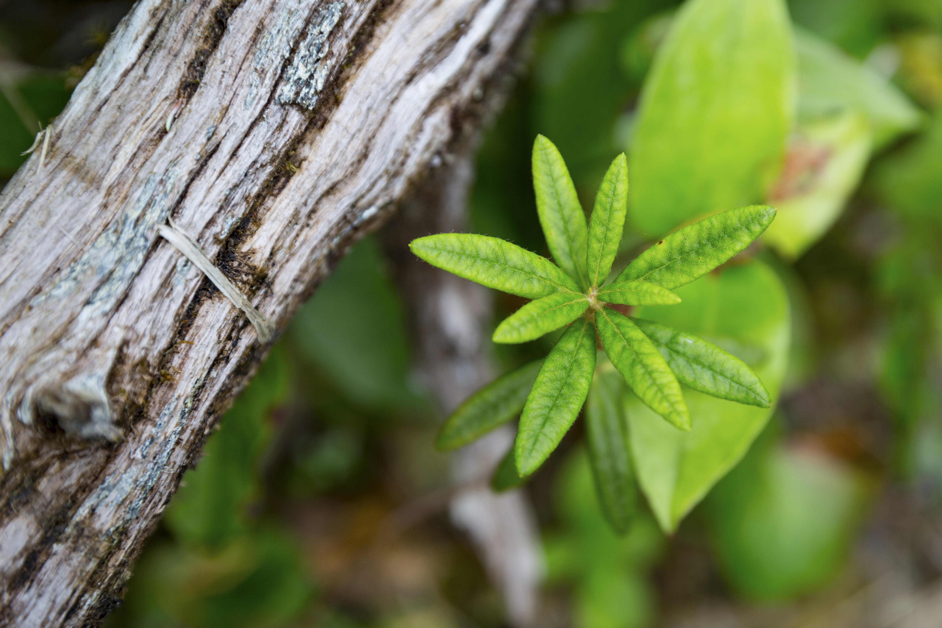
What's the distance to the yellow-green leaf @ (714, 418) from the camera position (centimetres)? 19.6 centimetres
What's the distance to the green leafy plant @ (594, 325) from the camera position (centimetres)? 15.9 centimetres
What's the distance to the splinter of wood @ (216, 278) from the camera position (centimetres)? 15.0 centimetres
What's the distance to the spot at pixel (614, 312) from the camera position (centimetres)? 15.5 centimetres
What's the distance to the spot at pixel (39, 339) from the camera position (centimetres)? 13.7 centimetres
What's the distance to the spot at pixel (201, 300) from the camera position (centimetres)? 15.0 centimetres
